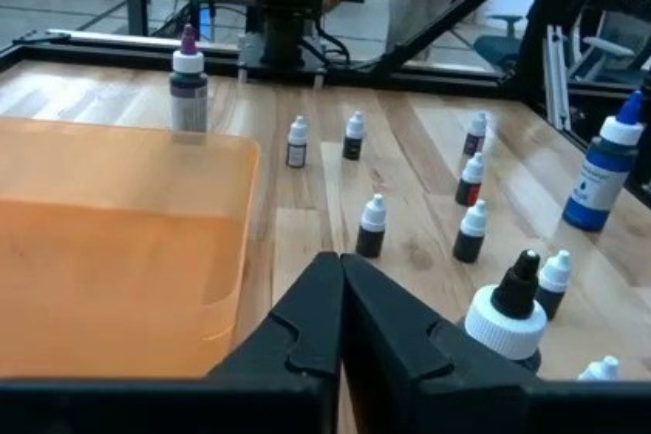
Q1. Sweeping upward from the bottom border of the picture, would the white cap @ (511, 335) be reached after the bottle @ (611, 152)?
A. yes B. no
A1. B. no

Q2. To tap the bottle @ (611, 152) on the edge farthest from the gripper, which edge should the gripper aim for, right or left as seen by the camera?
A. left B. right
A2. B. right

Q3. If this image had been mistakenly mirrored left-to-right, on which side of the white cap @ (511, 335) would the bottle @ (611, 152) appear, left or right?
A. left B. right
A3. A. left

